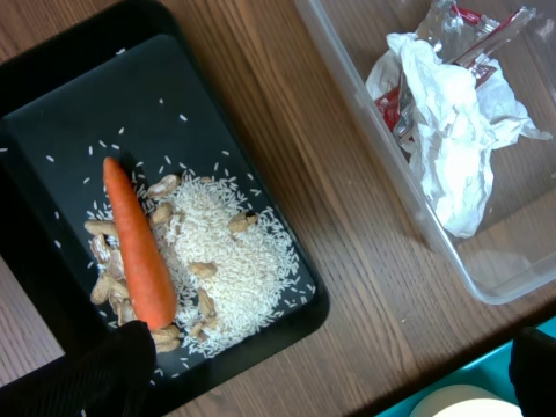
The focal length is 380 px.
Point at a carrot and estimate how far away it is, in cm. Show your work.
Position in the image: (136, 255)
Edges: (114, 159), (162, 327)
Size in pixels = √((162 − 114)² + (327 − 159)²) = 175 px
Physical size ≈ 13.3 cm
Distance = focal length × physical size ÷ size in pixels = 380 × 13.3 ÷ 175 = 28.9 cm
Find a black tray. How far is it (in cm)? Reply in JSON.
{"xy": [31, 104], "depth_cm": 29.0}
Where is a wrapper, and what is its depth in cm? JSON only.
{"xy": [396, 110], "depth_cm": 27.9}
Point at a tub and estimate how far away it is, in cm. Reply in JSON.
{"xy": [506, 289], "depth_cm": 23.2}
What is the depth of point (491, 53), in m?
0.312
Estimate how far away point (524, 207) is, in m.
0.326
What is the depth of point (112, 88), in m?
0.293
